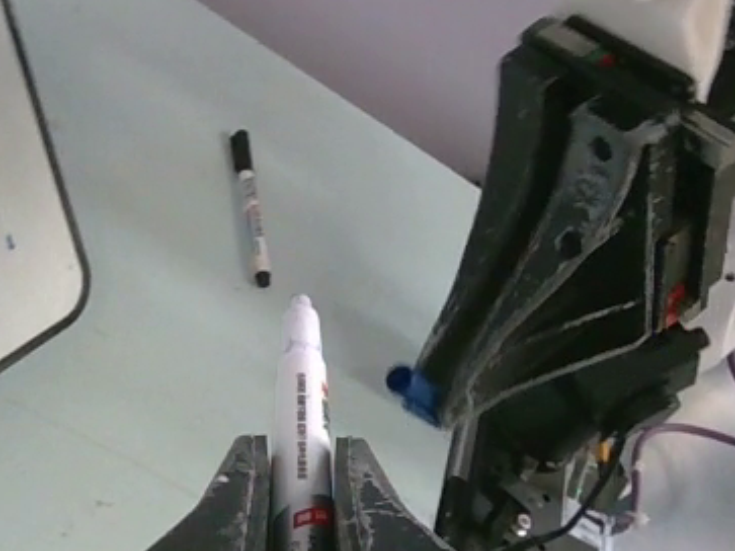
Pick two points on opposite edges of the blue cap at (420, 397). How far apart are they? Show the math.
Physical size ≈ 2.3 cm
Opposite edges: (392, 369), (438, 415)
Size in the image = √((438 − 392)² + (415 − 369)²) = 65 px
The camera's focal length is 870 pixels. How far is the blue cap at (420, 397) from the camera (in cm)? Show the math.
Distance = focal length × physical size / size in the image = 870 × 2.3 / 65 = 30.8 cm
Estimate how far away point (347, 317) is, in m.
0.610
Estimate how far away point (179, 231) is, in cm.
57.7
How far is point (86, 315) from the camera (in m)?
0.502
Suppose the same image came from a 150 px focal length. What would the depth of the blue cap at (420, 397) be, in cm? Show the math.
Distance = focal length × physical size / size in the image = 150 × 2.3 / 65 = 5.3 cm
